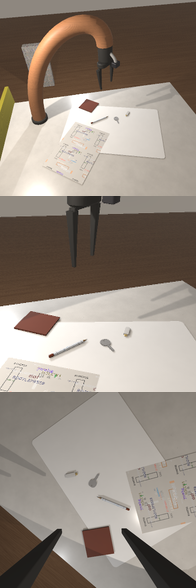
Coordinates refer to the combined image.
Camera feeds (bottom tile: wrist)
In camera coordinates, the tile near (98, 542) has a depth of thirty-three centimetres.
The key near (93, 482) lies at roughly thirty-three centimetres from the camera.
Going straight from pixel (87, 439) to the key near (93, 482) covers fourteen centimetres.
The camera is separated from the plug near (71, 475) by thirty-two centimetres.
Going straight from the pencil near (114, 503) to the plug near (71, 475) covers seventeen centimetres.
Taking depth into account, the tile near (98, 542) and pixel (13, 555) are one hundred twenty-one centimetres apart.
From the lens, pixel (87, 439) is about thirty-three centimetres away.
